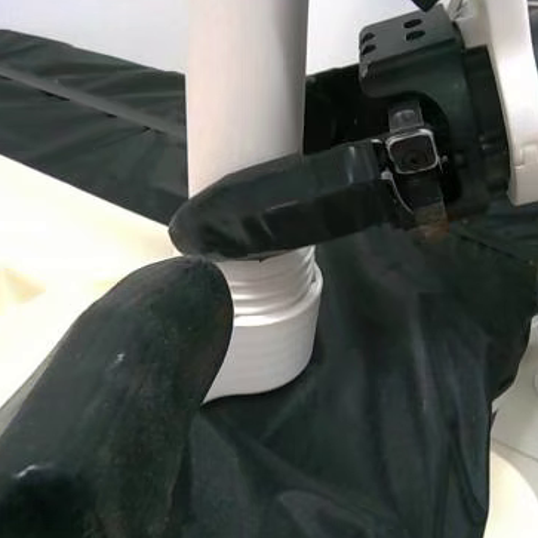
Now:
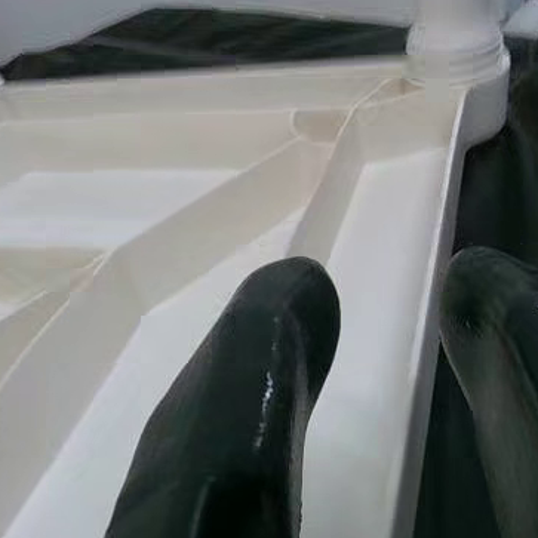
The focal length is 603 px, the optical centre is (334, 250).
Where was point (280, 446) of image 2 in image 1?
on the gripper
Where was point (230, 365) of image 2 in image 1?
on the gripper
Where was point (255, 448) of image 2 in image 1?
on the gripper
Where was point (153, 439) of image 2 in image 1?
on the gripper
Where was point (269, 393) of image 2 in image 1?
on the gripper
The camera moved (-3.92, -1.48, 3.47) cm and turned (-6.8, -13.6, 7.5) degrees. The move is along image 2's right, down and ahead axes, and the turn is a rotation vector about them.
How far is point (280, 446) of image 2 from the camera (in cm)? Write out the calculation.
Same point in image 1: it moves with the camera, so can't triangulate
Depth by eye ≈ 6.0 cm
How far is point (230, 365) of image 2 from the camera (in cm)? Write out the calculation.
Same point in image 1: it moves with the camera, so can't triangulate
Depth by eye ≈ 6.6 cm
